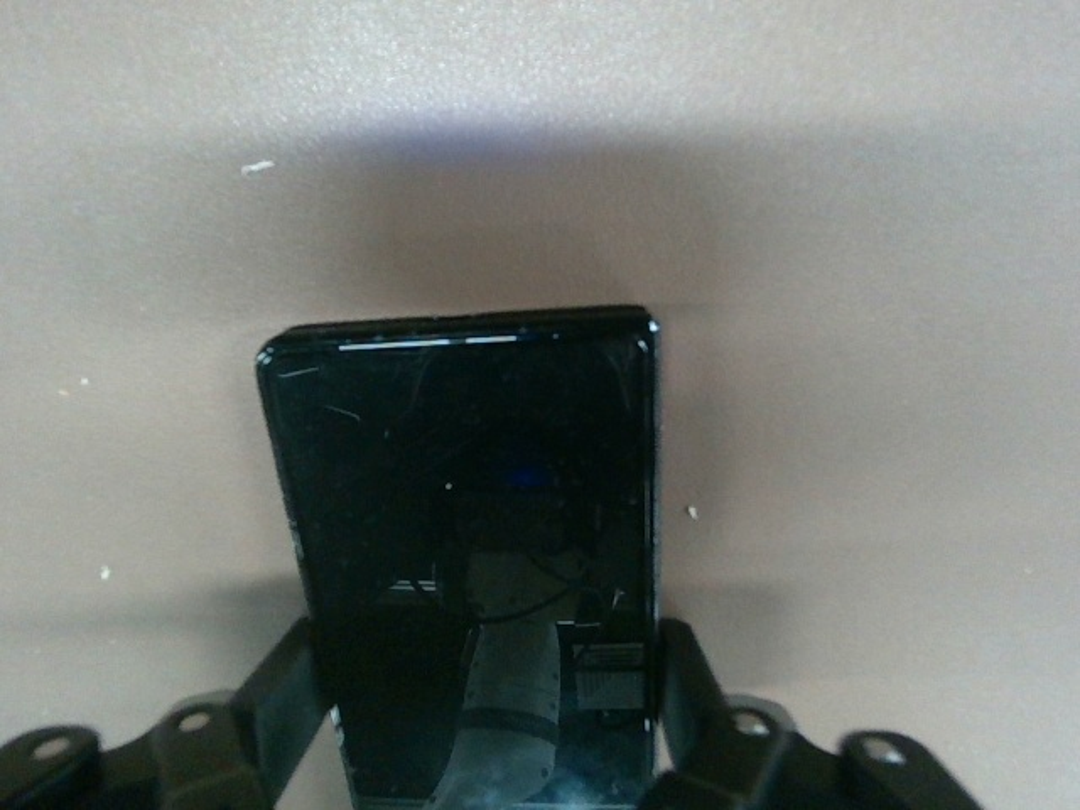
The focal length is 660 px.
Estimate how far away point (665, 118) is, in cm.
10.8
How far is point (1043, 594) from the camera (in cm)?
14.5
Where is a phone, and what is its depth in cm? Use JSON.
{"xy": [466, 459], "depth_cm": 12.0}
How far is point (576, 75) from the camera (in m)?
0.105
